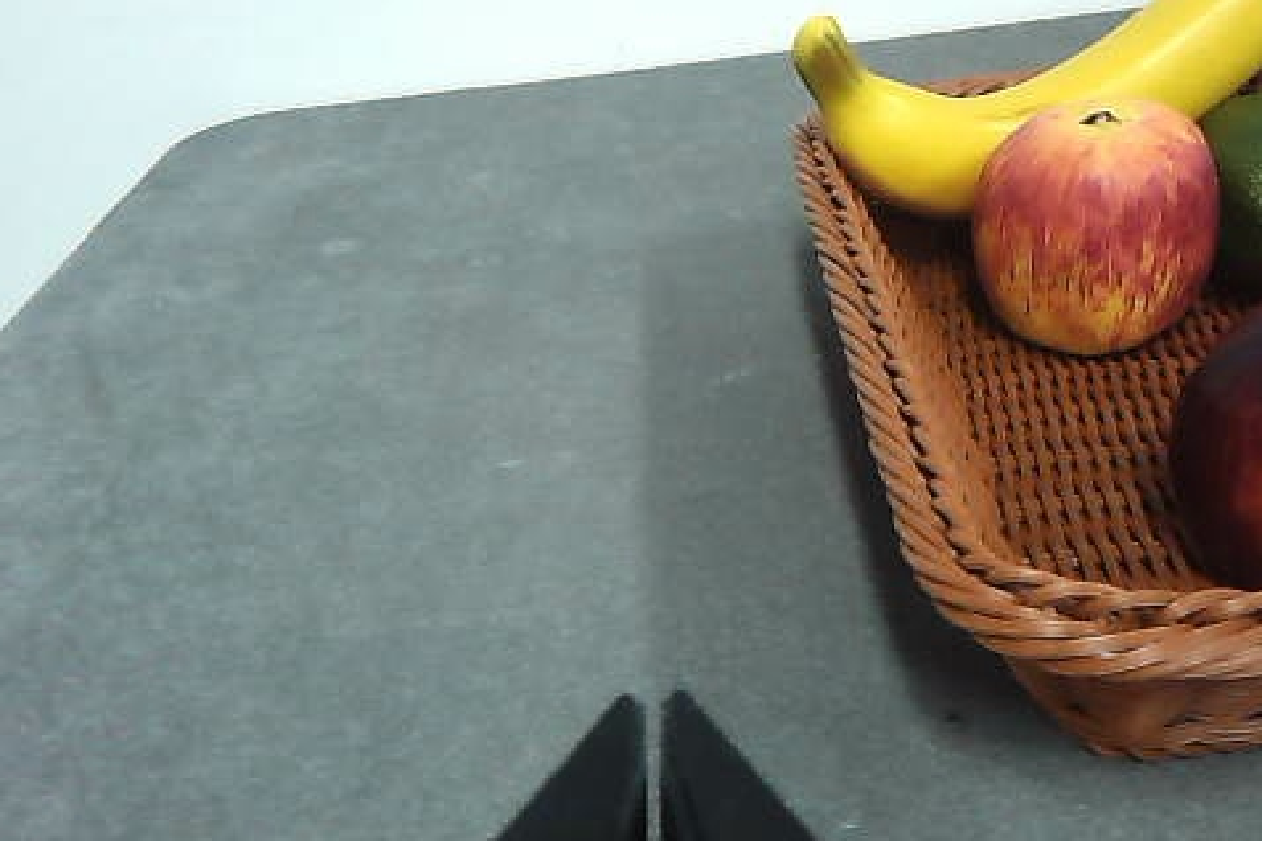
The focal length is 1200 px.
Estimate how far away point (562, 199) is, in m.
0.551
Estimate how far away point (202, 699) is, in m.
0.304
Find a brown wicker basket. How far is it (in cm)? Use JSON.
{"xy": [1019, 453], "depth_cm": 33.1}
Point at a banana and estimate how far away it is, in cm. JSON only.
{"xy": [1191, 48], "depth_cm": 38.1}
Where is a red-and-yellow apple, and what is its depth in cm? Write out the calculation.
Pixel: (1096, 199)
Edges: (1095, 104), (1095, 353)
Size in the image = 353 - 104 = 249 px
Real size: about 7.2 cm
Distance from the camera = focal length * real size / size in the image = 1200 * 7.2 / 249 = 34.7 cm
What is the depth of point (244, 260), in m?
0.533
